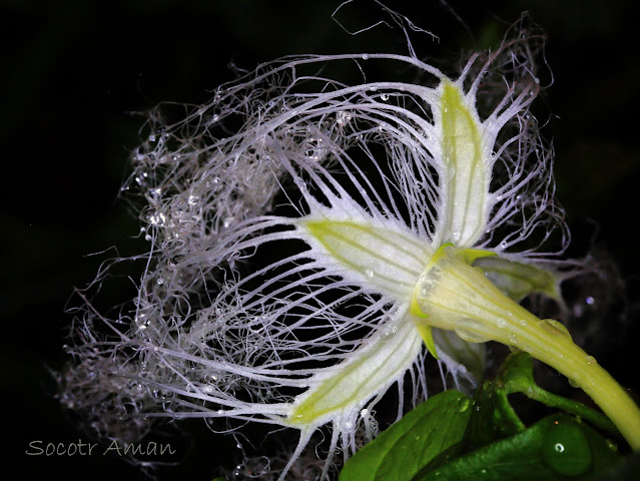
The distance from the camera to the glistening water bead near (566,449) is 12.3 centimeters.
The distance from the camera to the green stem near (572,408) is 13.5 centimeters.
